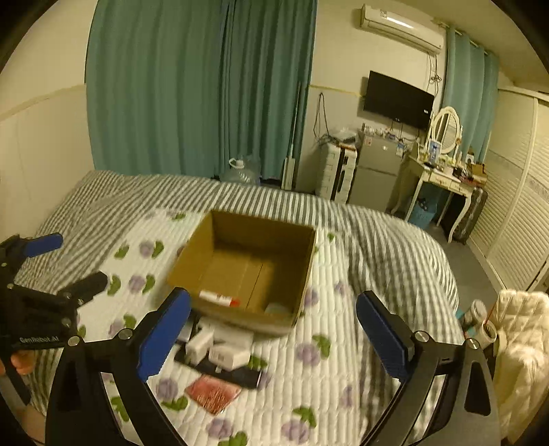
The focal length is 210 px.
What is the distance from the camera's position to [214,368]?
28.1 centimetres

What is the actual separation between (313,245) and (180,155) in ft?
5.128

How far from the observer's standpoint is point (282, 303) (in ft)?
1.292

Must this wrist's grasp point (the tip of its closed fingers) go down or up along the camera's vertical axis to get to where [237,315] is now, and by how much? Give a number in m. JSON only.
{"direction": "down", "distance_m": 0.094}

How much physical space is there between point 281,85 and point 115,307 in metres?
2.240

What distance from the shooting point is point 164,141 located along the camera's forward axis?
126.9cm

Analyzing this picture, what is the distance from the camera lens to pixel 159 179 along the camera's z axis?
68.1cm

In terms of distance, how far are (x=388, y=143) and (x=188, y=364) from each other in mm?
1938

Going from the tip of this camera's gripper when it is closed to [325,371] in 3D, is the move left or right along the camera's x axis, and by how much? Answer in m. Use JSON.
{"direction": "right", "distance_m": 0.083}

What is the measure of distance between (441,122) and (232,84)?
7.335 ft

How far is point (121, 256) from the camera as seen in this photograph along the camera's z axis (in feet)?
1.281

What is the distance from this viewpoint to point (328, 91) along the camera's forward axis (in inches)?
66.83

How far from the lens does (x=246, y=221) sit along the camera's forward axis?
42.3 cm

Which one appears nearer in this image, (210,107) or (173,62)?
(173,62)

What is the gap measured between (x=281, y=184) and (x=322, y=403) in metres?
2.266

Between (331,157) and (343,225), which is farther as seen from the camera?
(331,157)

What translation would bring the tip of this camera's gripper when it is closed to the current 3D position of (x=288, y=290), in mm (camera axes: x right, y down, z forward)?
(26, 84, 288)

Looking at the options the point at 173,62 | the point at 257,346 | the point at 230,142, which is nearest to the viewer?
the point at 257,346

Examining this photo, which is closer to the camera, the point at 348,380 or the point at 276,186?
the point at 348,380

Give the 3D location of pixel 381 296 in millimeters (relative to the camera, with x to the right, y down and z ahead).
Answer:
(213, 131, 367)

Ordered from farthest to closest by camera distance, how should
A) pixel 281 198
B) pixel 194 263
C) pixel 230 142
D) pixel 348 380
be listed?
pixel 230 142, pixel 281 198, pixel 194 263, pixel 348 380

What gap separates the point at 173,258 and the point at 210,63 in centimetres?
199.0

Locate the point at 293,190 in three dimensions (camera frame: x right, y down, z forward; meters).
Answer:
(0.217, -0.453, 2.377)

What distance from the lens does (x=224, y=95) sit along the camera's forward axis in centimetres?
185.6

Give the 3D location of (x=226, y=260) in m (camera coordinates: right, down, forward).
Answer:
(-0.107, 0.066, 0.464)

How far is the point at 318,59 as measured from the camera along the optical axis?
1.539 metres

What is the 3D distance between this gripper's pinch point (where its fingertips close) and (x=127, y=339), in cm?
9.1
